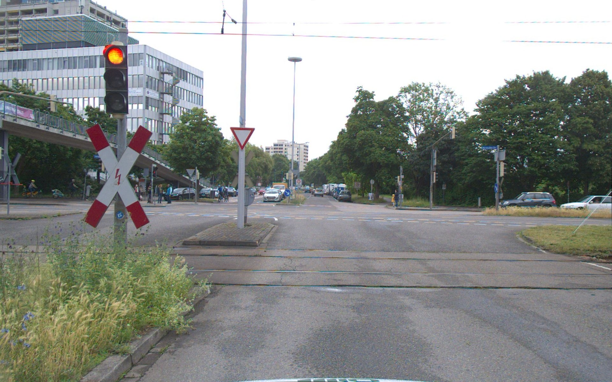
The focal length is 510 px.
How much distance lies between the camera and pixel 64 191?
201ft

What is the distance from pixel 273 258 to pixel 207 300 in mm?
4511

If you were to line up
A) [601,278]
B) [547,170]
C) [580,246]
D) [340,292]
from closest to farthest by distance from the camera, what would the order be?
[340,292]
[601,278]
[580,246]
[547,170]

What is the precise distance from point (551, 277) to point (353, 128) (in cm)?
5796

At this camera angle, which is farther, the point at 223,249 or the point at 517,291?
the point at 223,249

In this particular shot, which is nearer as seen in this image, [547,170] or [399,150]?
[547,170]

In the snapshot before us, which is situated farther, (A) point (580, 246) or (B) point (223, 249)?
(A) point (580, 246)

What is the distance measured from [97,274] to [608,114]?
187 feet

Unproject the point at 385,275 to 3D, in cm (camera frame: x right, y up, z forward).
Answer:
(135, -152, 938)

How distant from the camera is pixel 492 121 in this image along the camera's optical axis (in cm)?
5394

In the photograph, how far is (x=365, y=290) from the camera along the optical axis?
788 cm

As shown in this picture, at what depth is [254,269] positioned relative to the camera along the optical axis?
9.71m

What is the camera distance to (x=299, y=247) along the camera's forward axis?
44.6 feet

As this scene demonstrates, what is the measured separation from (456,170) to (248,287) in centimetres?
5579

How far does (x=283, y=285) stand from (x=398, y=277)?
7.16 ft

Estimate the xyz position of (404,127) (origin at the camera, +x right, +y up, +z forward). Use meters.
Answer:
(12.05, 7.37, 66.10)

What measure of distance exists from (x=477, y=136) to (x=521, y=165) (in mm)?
5508

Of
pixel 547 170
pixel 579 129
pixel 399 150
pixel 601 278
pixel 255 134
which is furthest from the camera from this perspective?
pixel 399 150

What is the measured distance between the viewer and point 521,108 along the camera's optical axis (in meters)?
52.5

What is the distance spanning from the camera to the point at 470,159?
54767 mm

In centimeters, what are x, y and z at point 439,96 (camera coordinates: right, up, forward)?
(1741, 1179, 6986)

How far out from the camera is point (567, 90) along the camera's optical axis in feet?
173

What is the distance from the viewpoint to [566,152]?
57.6 meters
